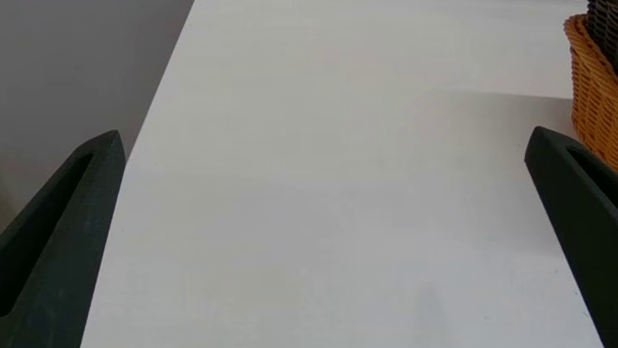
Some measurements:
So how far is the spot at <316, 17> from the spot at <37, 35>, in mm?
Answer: 441 mm
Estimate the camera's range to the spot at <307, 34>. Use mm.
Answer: 604 mm
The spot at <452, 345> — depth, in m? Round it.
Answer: 0.33 m
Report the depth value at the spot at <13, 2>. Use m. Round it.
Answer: 0.75 m
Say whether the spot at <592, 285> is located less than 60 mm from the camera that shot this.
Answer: no
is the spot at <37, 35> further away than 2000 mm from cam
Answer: no
